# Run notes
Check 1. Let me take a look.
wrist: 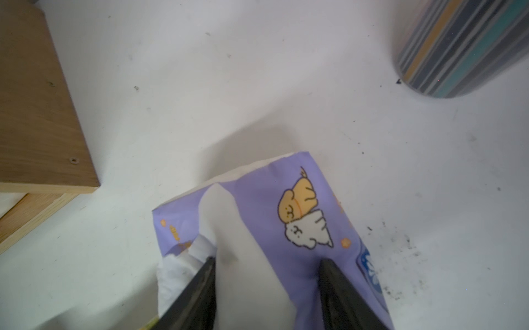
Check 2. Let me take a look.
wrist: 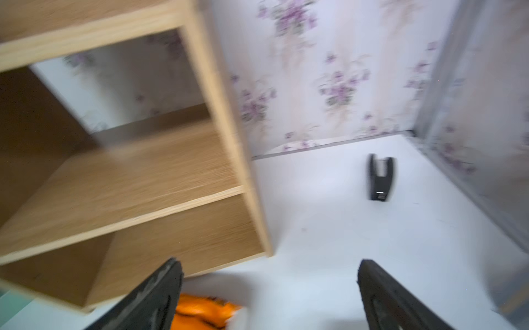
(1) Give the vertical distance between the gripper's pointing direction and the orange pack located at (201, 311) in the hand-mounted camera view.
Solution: Down 15.5 cm.
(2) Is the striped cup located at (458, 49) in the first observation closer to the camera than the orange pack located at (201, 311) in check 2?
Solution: Yes.
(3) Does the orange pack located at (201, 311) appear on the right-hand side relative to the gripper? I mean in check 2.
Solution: No.
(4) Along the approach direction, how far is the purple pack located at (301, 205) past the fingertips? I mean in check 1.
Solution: Around 0.9 cm.
